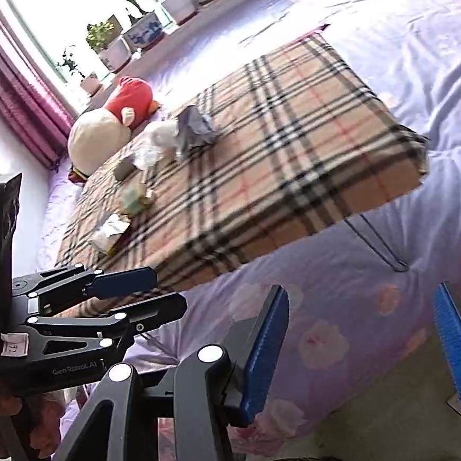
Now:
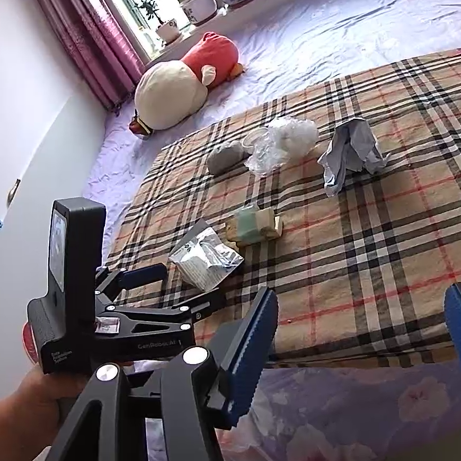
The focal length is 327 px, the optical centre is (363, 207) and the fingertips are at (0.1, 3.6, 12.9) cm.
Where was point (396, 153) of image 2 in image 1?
[228, 125]
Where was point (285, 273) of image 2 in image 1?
[153, 224]
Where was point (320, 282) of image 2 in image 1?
[171, 220]
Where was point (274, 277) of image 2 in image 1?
[147, 229]
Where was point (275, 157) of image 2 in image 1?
[153, 153]
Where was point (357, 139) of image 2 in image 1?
[192, 119]
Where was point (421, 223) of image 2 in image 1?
[233, 163]
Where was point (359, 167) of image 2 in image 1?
[201, 141]
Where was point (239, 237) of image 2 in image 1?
[126, 209]
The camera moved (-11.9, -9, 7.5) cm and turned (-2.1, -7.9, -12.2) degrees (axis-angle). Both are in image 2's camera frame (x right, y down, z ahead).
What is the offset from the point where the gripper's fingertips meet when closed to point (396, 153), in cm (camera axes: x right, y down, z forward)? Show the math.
Match in image 1: (228, 125)
Lens distortion: too large to triangulate
Estimated depth ≈ 30.8 cm
Right of the camera = (x - centre x) · depth / focal length = (396 - 363) · 30.8 / 327 = 3.1 cm
Down from the camera = (y - centre y) · depth / focal length = (153 - 207) · 30.8 / 327 = -5.1 cm
From the fingertips = (right, down, depth) - fingertips = (3.1, -5.1, 30.8) - (0.1, 3.6, 12.9) = (3.0, -8.7, 17.9) cm
Between the fingers? no
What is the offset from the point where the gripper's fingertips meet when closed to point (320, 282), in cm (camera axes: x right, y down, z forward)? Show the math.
Match in image 1: (171, 220)
Lens distortion: significant, but it mostly cancels in the depth
With the camera's turn undone = (171, 220) rotated by (2.1, 7.9, 12.2) degrees = (230, 174)
Parallax in y = 174 - 282 = -108 px
Pixels from centre = 174 - 207 = -33 px
Depth = (focal length · move down - pixels from centre · move ahead) / parallax = (327 · (-9) - (-33) · 7.5) / (-108) = (-2943 - (-247.5)) / (-108) = -2695.5 / (-108) = 25.0 cm
Right of the camera = (x - centre x) · depth / focal length = (320 - 363) · 25.0 / 327 = -3.3 cm
Down from the camera = (y - centre y) · depth / focal length = (282 - 207) · 25.0 / 327 = 5.7 cm
From the fingertips = (right, down, depth) - fingertips = (-3.3, 5.7, 25.0) - (0.1, 3.6, 12.9) = (-3.4, 2.1, 12.1) cm
Between the fingers? no
